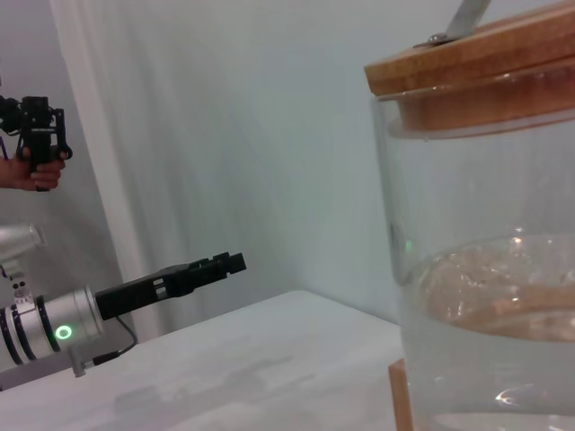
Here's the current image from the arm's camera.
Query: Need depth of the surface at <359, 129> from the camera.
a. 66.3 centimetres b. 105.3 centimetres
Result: a. 66.3 centimetres
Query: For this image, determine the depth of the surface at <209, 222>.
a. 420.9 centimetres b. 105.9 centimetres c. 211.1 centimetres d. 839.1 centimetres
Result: b. 105.9 centimetres
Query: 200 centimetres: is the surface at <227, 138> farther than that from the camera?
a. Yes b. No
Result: b. No
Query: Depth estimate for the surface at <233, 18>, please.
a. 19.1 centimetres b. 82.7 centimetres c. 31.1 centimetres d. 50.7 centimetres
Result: b. 82.7 centimetres
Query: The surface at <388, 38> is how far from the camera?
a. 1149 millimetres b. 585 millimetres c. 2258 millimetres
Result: b. 585 millimetres
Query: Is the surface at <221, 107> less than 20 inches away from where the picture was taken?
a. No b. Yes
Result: a. No
